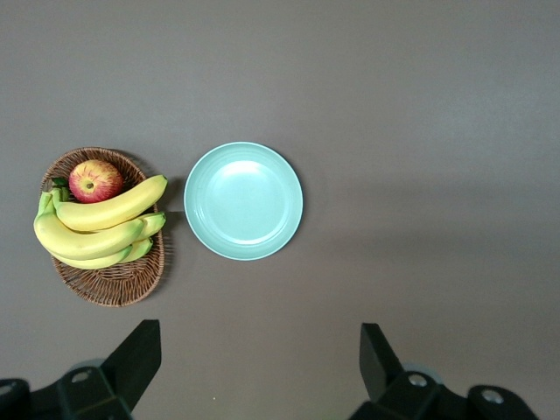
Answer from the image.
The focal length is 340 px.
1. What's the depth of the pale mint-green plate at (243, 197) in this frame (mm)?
580 mm
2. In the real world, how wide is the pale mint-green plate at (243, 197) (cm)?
19.7 cm
